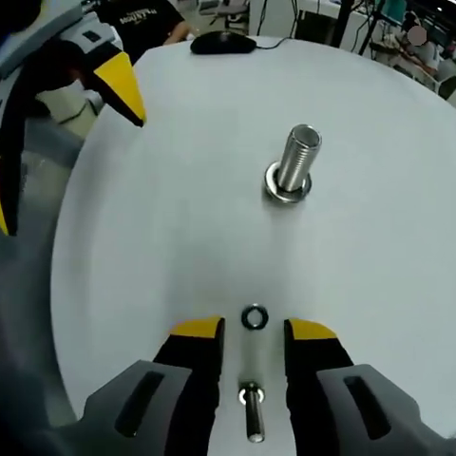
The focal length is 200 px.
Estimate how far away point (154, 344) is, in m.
0.125
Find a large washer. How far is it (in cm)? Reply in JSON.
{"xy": [288, 193], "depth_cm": 14.1}
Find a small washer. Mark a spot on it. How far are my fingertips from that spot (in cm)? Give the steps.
Where the fingertips would meet: at (251, 325), depth ≈ 12.5 cm
Small washer: at (256, 316), depth ≈ 13.3 cm
Ahead = object depth − fingertip depth = 13.3 − 12.5 = 0.8 cm
Right of the fingertips ≈ 0.3 cm
Down from the fingertips ≈ -0.3 cm
Total distance = √(ahead² + right² + down²) = √(0.8² + 0.3² + (-0.3)²) = 0.9 cm
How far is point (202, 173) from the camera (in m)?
0.163
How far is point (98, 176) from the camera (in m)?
0.165
